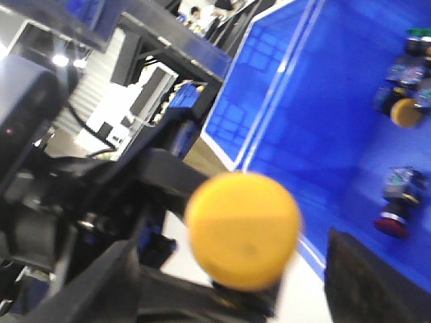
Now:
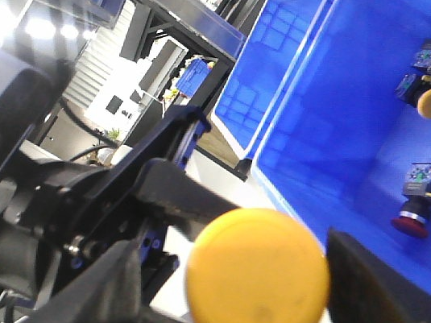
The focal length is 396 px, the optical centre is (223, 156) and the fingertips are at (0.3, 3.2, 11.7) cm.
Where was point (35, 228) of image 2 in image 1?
[54, 207]
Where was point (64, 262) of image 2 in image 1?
[79, 237]
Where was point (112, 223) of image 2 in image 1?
[119, 205]
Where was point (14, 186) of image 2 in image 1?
[31, 176]
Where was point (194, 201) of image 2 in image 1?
[190, 182]
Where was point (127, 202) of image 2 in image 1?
[131, 186]
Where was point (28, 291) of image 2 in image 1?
[47, 265]
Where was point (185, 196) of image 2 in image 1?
[182, 178]
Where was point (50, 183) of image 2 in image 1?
[65, 170]
